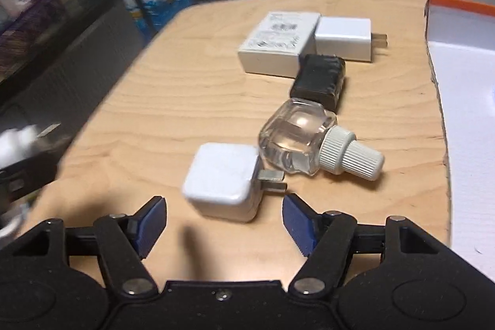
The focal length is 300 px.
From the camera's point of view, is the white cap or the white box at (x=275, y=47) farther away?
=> The white box.
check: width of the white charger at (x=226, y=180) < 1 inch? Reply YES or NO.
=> NO.
